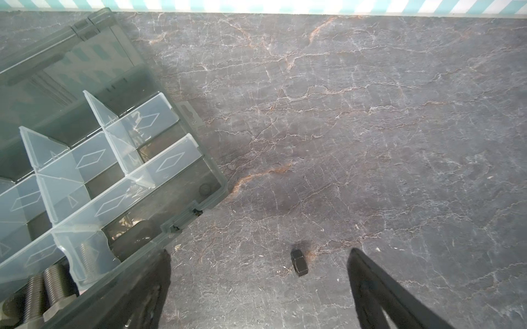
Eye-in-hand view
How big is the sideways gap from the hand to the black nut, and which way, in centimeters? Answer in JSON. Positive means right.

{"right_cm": 4.4}

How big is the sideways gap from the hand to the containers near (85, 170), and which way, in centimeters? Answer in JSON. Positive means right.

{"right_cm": -20.8}

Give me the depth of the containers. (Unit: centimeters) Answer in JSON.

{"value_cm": 22.5}

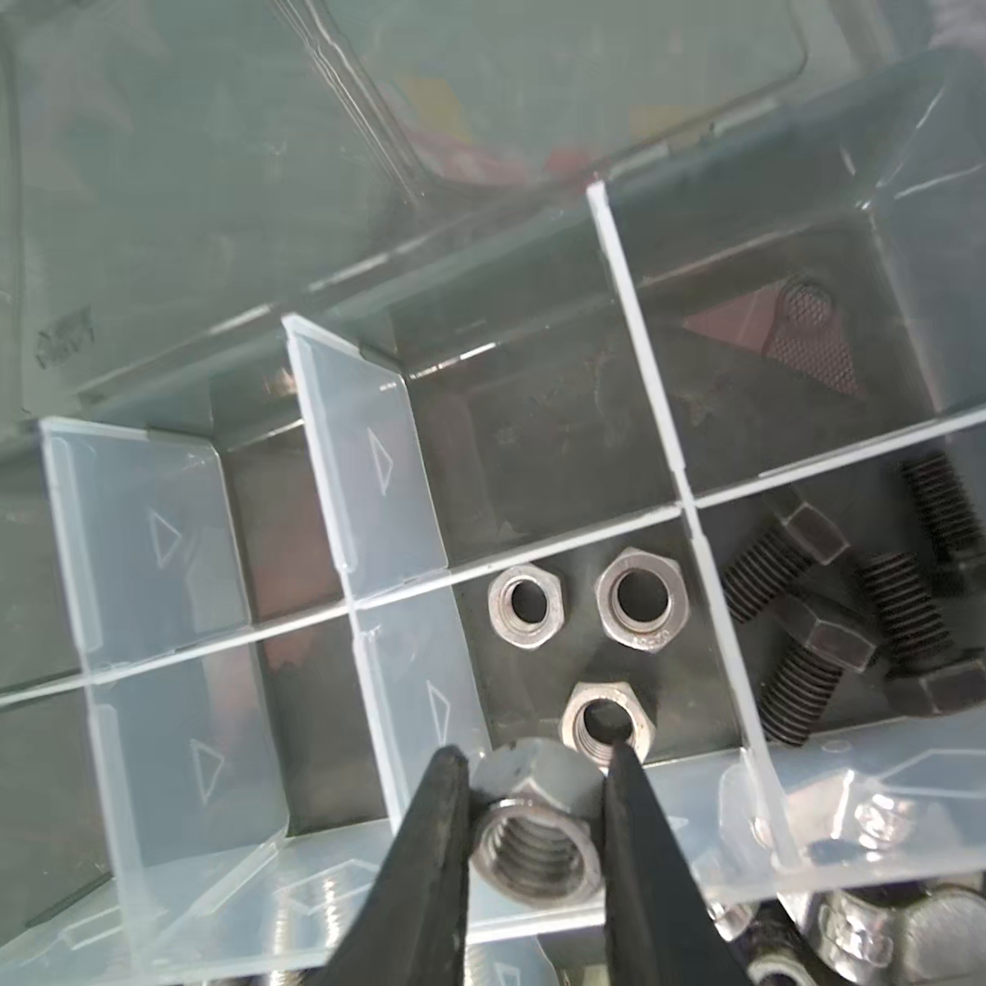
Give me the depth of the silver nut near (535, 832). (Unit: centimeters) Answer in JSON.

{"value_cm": 8.9}

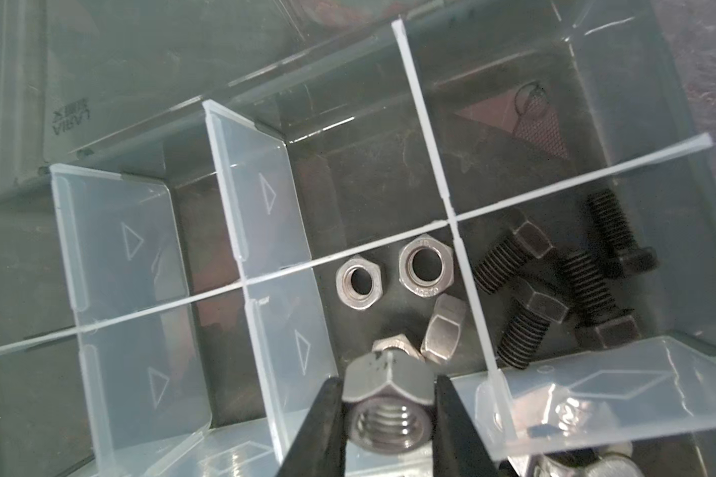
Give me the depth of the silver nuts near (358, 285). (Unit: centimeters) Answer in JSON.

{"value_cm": 16.0}

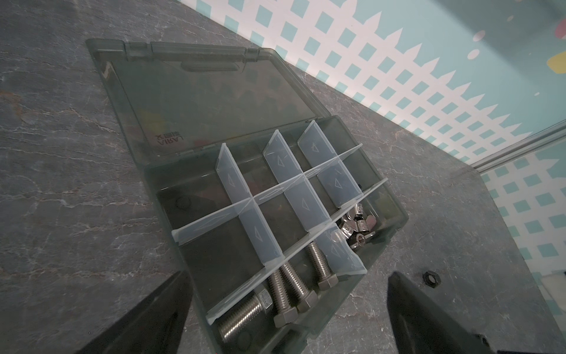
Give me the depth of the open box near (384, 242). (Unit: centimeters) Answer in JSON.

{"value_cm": 26.5}

